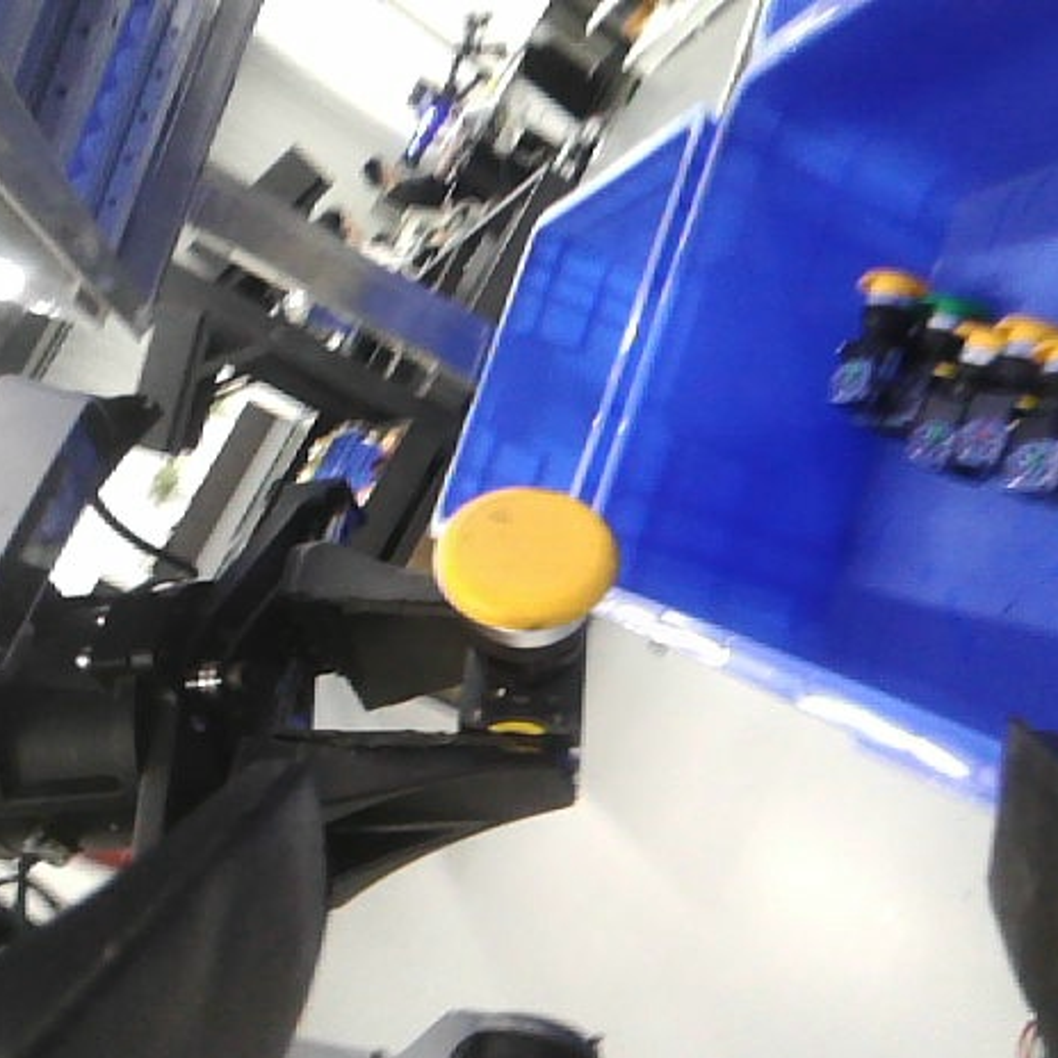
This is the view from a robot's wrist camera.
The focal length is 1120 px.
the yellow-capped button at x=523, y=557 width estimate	0.038 meters
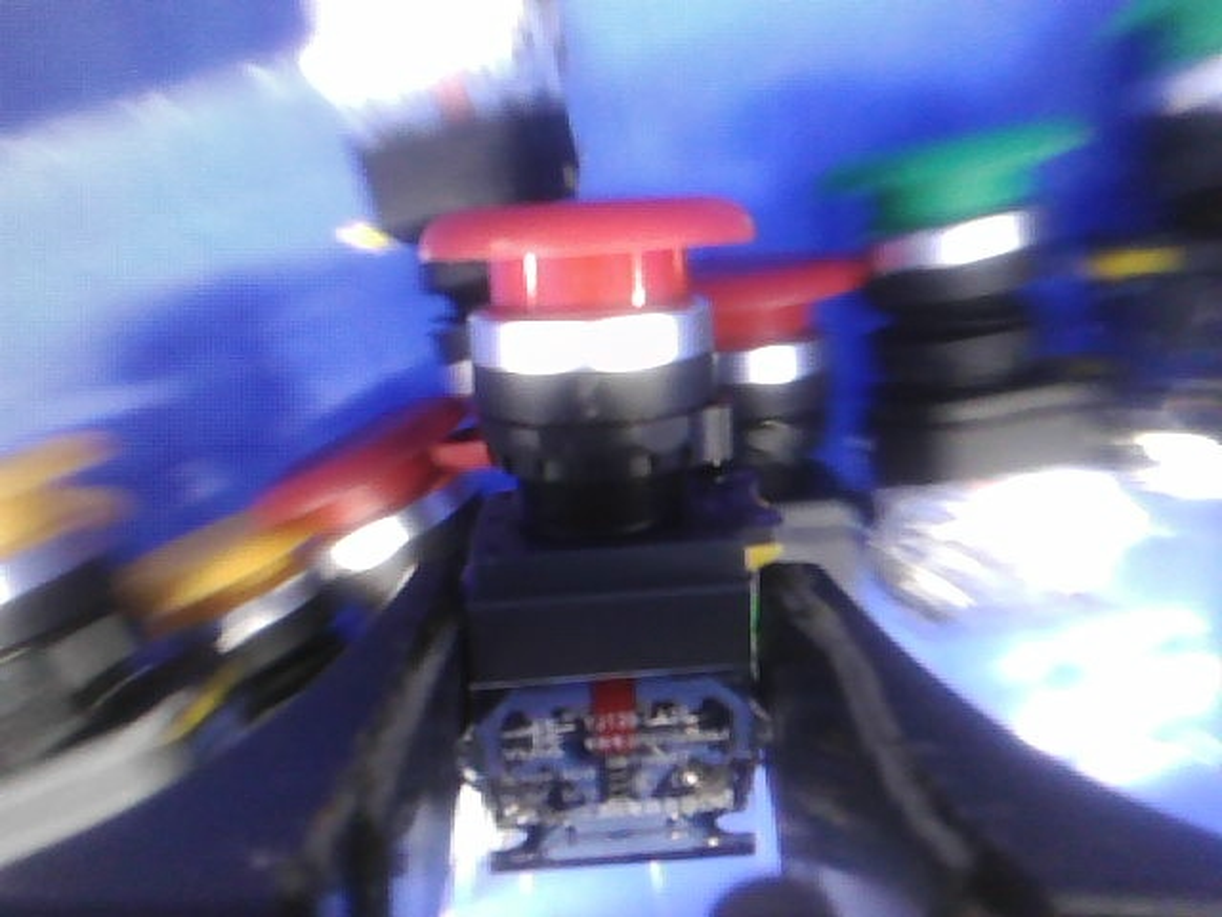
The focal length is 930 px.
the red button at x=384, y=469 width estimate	0.014 meters
